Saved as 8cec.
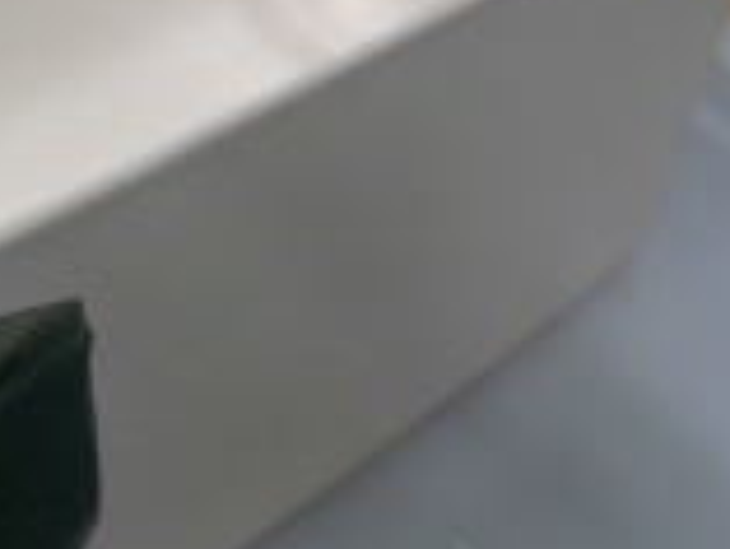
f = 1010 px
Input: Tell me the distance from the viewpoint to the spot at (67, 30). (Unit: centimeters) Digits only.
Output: 32.2
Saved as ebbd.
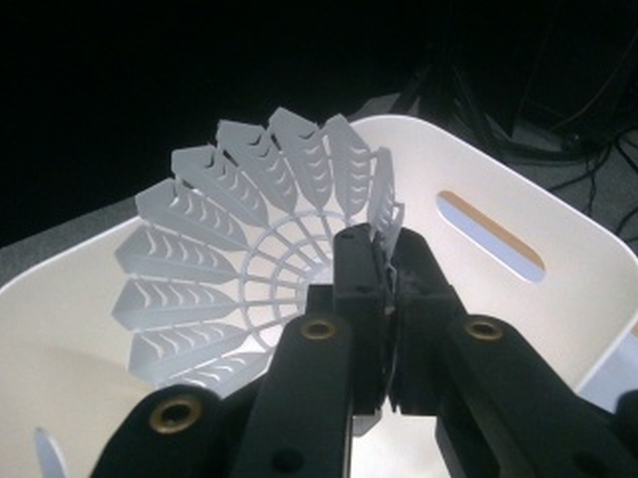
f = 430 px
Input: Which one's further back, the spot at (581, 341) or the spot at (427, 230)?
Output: spot at (427, 230)
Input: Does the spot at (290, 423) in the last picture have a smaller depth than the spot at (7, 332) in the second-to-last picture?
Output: Yes
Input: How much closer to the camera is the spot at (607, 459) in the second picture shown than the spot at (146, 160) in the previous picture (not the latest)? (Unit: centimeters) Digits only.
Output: 7.5
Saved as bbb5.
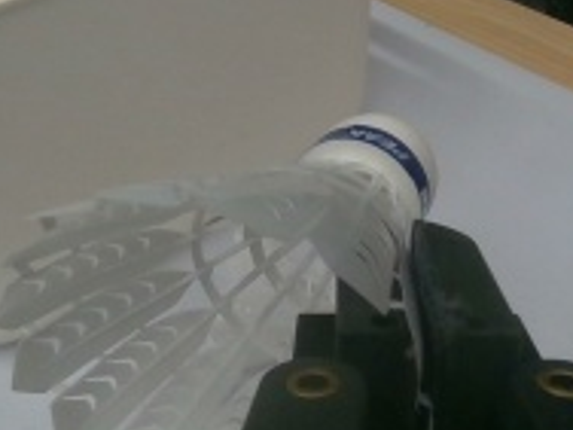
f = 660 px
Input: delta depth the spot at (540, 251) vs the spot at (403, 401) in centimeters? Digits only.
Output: 22.8
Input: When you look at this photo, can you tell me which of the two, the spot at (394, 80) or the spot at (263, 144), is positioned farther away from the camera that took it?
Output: spot at (394, 80)
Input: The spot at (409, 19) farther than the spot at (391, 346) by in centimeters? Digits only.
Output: 37.9
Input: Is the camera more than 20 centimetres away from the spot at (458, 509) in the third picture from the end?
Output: Yes
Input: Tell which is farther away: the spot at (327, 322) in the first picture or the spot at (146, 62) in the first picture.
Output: spot at (146, 62) in the first picture
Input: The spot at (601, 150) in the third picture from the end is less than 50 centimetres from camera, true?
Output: Yes
